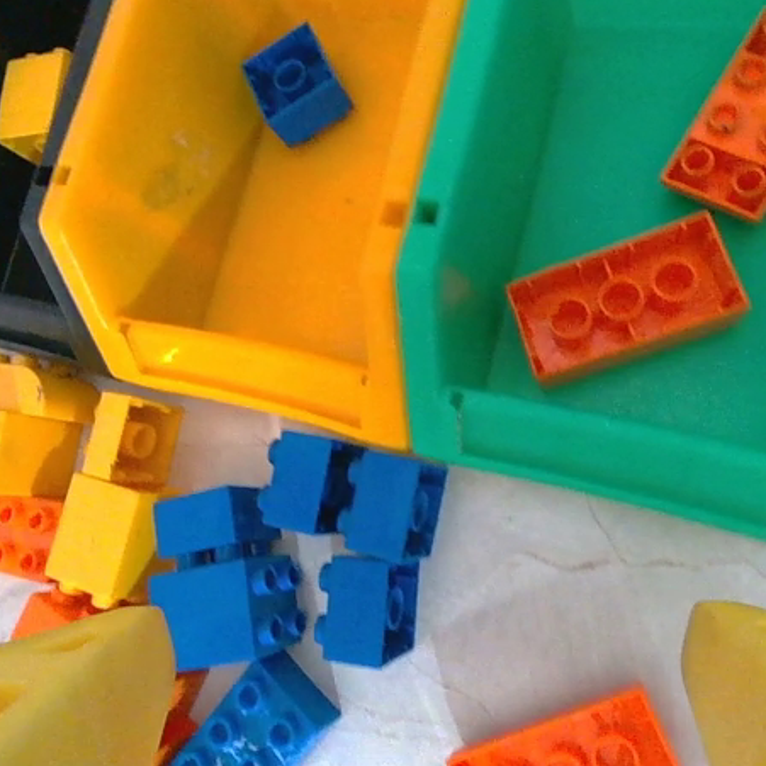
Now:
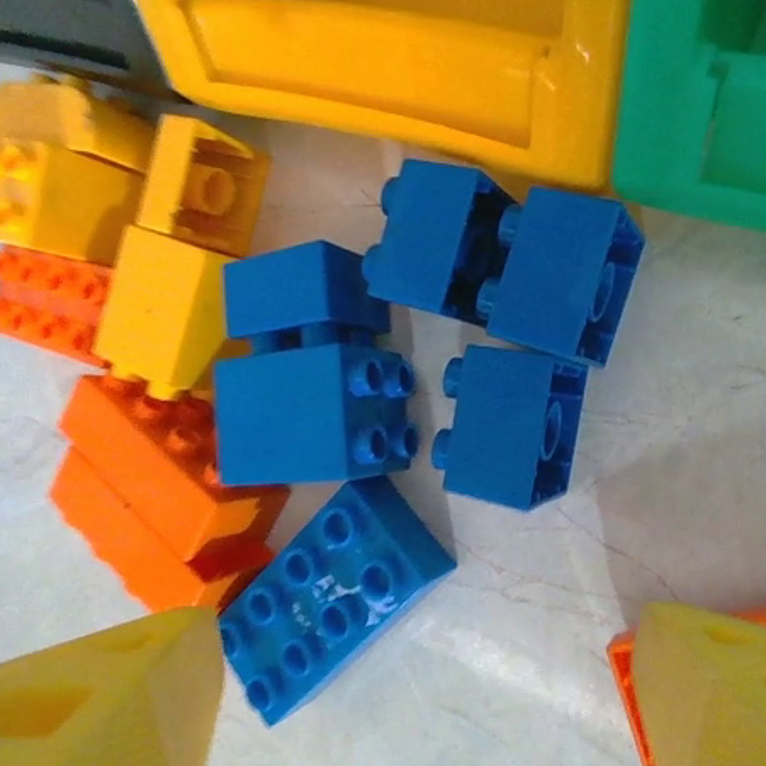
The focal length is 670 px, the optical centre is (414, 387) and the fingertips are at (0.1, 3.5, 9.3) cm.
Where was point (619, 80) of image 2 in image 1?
[405, 397]
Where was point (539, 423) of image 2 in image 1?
[383, 607]
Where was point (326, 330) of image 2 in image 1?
[234, 549]
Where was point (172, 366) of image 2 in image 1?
[113, 581]
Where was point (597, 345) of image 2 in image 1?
[421, 544]
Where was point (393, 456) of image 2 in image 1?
[288, 635]
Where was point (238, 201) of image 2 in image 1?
[159, 443]
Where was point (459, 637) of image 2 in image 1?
out of view
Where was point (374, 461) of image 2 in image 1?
[274, 642]
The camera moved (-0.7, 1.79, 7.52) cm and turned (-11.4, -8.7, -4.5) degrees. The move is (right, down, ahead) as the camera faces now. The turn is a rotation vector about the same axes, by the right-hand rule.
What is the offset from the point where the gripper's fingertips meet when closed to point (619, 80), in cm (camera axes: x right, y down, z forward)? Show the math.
Same point in image 1: (405, 397)
Lens distortion: small
With the camera's turn undone = (405, 397) rotated by (11.4, 8.7, 4.5) degrees = (513, 265)
Disparity in y = 265 − 80 = 185 px
Pixels from centre = 265 − 387 = -122 px
Depth = (focal length × move down − pixels from centre × move ahead) / disparity = (670 × 1.79 − (-122) × 7.52) / 185 = (1199.3 − (-917.44)) / 185 = 2116.74 / 185 = 11.4 cm
Right of the camera = (x − centre x) × depth / focal length = (619 − 414) × 11.4 / 670 = 3.5 cm
Down from the camera = (y − centre y) × depth / focal length = (80 − 387) × 11.4 / 670 = -5.2 cm
From the fingertips = (right, down, depth) − fingertips = (3.5, -5.2, 11.4) − (0.1, 3.5, 9.3) = (3.4, -8.7, 2.1) cm
Between the fingers? no
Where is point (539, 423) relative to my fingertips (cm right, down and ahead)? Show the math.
Same point in image 1: (383, 607)
Lens distortion: small
With the camera's turn undone = (383, 607) rotated by (11.4, 8.7, 4.5) degrees = (473, 468)
Disparity in x = 473 − 539 = -66 px
Pixels from centre = 473 − 414 = 59 px
Depth = (focal length × move right − pixels from centre × move ahead) / disparity = (670 × (-0.7) − 59 × 7.52) / (-66) = (-469 − 443.68) / (-66) = -912.68 / (-66) = 13.8 cm
Right of the camera = (x − centre x) × depth / focal length = (539 − 414) × 13.8 / 670 = 2.6 cm
Down from the camera = (y − centre y) × depth / focal length = (423 − 387) × 13.8 / 670 = 0.7 cm
From the fingertips = (right, down, depth) − fingertips = (2.6, 0.7, 13.8) − (0.1, 3.5, 9.3) = (2.5, -2.8, 4.5) cm
Between the fingers? no
